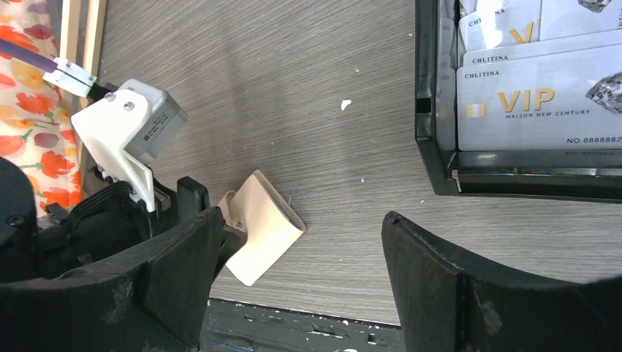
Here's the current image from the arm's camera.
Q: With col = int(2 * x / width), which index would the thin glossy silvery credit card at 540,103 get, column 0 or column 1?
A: Column 1.
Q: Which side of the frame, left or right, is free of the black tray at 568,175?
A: Left.
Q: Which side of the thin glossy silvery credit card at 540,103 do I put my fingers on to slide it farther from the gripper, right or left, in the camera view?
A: Left.
